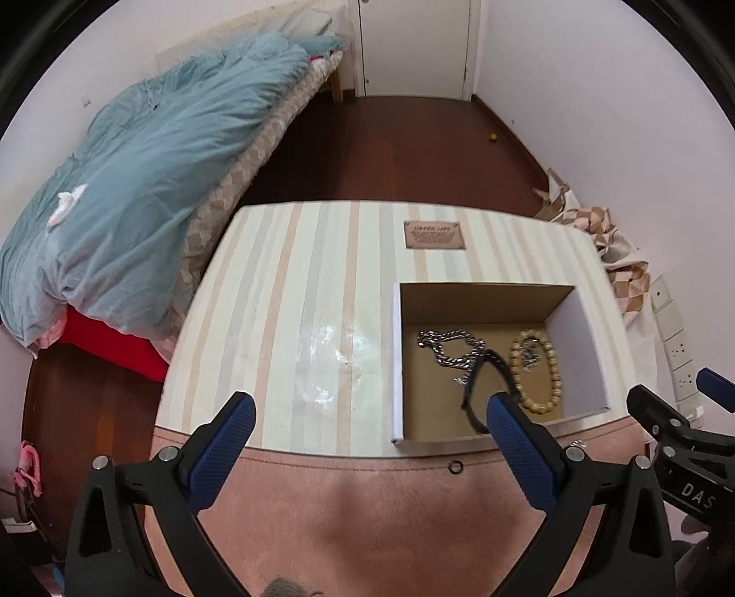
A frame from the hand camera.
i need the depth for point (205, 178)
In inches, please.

Close to 14.4 in.

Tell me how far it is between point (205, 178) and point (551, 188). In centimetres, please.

roughly 99.2 cm

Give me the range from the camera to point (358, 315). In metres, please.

Roughly 0.289 m.

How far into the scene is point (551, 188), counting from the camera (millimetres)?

Around 751 mm.

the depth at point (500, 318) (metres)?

Approximately 0.264 m.

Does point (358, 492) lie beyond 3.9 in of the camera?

yes

